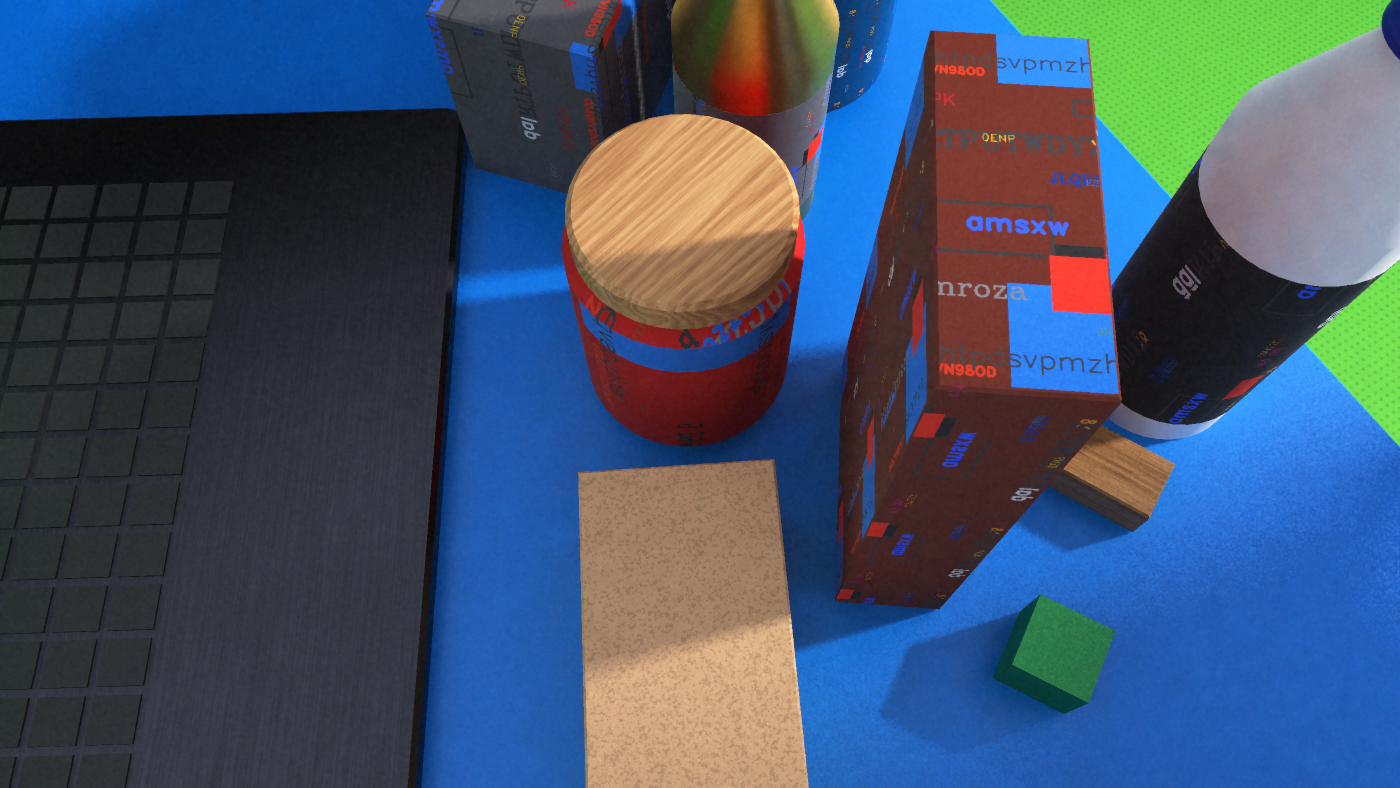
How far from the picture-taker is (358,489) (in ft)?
1.284

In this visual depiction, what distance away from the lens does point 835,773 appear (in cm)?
36.1

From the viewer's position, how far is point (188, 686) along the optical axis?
0.363 meters

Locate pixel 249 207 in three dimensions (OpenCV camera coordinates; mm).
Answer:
(-187, -77, 442)

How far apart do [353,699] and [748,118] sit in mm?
240

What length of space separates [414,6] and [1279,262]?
387 millimetres

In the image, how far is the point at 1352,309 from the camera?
137.0 cm

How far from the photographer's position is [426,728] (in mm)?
368

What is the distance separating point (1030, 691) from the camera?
1.199 ft

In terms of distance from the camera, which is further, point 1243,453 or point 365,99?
point 365,99

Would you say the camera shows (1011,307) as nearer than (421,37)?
Yes

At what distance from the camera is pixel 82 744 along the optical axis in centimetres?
35.5

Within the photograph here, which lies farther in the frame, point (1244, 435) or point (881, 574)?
point (1244, 435)

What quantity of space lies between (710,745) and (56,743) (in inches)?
8.77

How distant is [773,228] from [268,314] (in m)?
0.217

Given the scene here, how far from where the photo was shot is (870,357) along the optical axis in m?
0.328

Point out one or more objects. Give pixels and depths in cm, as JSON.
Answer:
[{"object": "box", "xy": [975, 317], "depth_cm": 22.1}]

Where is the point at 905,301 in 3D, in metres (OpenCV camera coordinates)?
(0.051, -0.023, 0.264)
